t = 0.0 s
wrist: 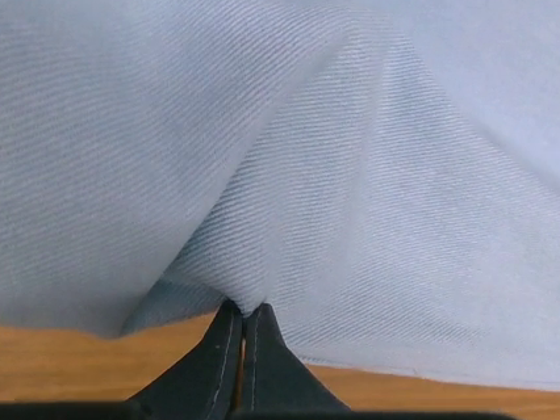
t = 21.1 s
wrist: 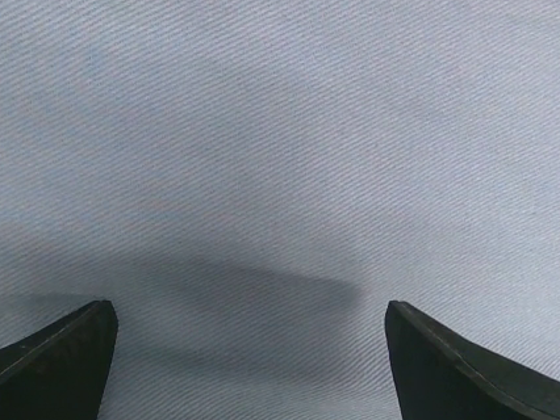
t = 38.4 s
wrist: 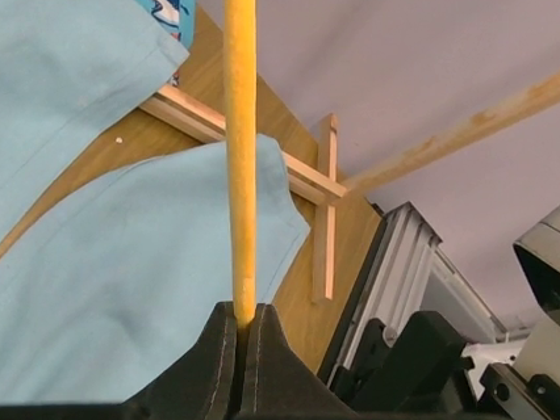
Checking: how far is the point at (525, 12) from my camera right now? about 58.5cm
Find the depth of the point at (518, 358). about 18.0cm
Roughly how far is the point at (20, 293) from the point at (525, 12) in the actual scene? about 58.2cm
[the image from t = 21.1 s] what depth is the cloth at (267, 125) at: about 15.4cm
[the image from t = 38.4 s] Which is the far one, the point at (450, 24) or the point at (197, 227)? the point at (450, 24)
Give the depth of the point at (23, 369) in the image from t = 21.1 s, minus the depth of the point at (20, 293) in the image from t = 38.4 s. -28.9cm
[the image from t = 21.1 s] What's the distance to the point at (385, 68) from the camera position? about 16.0cm
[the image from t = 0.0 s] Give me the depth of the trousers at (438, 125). about 19.6cm
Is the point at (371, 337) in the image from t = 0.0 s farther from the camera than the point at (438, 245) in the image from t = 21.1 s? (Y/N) Y
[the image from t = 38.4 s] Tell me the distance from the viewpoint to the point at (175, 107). about 51.5cm
